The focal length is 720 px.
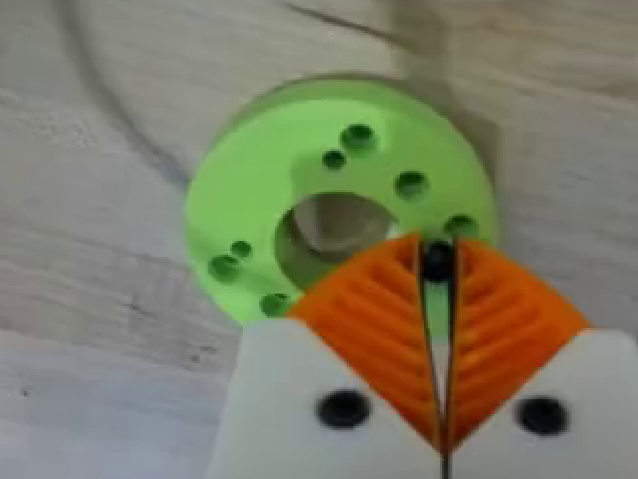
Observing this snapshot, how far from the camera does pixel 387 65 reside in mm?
195

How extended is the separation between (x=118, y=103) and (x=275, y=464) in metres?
0.125

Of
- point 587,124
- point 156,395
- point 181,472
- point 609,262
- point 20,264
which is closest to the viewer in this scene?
point 587,124

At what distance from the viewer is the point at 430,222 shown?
197 mm

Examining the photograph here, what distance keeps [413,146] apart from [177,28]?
0.070 metres

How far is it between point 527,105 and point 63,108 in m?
0.131

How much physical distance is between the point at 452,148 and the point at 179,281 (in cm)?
10.4

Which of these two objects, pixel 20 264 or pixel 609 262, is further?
pixel 20 264

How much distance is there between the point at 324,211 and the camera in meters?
0.222

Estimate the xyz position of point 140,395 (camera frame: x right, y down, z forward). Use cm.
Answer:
(-6.4, 5.7, 27.5)

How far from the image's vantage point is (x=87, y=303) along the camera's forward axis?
254 mm

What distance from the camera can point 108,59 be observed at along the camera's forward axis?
205 mm

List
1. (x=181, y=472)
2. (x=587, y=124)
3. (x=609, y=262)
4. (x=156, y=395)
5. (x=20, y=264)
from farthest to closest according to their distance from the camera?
(x=181, y=472)
(x=156, y=395)
(x=20, y=264)
(x=609, y=262)
(x=587, y=124)

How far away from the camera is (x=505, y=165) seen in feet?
0.676

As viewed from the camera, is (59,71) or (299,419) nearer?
(299,419)

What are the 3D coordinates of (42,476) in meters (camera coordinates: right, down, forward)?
(-0.108, 0.094, 0.306)

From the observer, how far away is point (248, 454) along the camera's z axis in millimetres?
130

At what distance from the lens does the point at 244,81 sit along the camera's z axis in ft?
0.666

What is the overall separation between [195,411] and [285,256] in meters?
0.091

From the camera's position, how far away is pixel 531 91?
193mm

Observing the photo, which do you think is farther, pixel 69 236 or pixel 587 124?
pixel 69 236

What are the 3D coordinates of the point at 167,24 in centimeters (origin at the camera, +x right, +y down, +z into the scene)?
(-3.9, -5.7, 19.7)

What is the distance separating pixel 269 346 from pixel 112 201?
0.099 m
